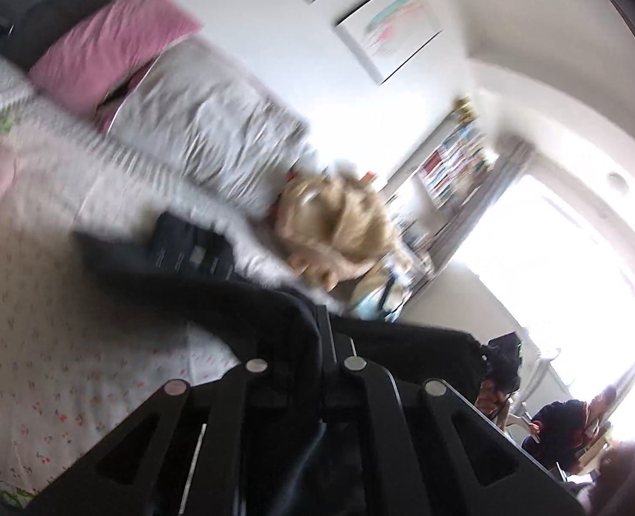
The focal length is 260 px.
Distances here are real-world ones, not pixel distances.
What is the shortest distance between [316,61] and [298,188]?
723 millimetres

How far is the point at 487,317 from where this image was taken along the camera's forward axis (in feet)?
7.147

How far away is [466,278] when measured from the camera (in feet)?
7.953

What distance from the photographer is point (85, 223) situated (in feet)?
1.262

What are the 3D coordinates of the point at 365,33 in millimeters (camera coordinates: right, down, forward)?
(280, -1243, 1056)

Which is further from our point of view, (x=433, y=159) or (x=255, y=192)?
(x=433, y=159)

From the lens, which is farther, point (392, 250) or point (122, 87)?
point (392, 250)

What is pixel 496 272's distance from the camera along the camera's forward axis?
227.2cm

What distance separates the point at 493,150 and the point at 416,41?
5.542 feet

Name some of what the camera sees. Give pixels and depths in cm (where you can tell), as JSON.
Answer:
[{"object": "cherry-print bed cover", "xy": [58, 342]}, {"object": "grey pillow", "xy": [213, 128], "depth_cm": 80.7}, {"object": "flat dark jacket", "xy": [238, 295]}]

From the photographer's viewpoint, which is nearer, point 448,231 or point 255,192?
point 255,192

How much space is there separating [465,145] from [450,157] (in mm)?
223

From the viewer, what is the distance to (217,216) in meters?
0.933

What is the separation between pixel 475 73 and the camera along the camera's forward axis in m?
1.532

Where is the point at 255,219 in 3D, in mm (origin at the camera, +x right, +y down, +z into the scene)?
(-268, -169, 1122)

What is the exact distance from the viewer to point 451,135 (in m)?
1.845

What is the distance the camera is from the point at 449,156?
79.09 inches

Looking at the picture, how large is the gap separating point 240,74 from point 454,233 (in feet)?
8.106
